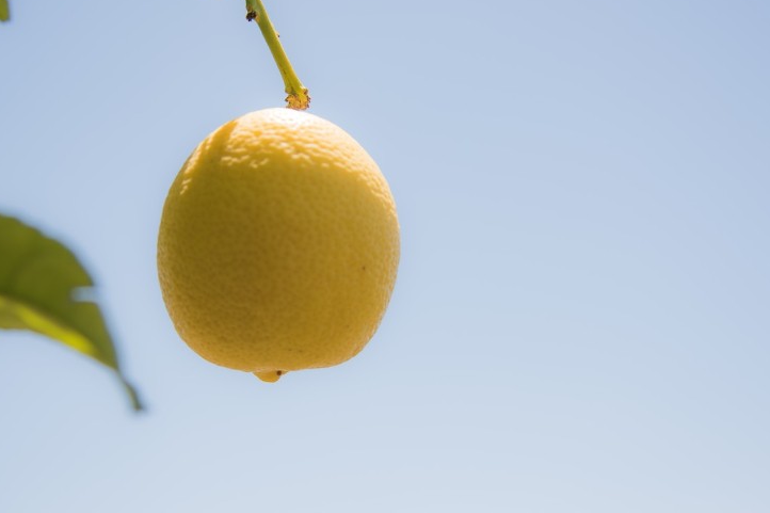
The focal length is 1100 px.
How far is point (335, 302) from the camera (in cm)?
34.1
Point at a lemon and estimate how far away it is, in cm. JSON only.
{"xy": [277, 245], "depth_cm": 33.3}
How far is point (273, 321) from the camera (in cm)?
33.8
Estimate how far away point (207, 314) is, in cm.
34.3
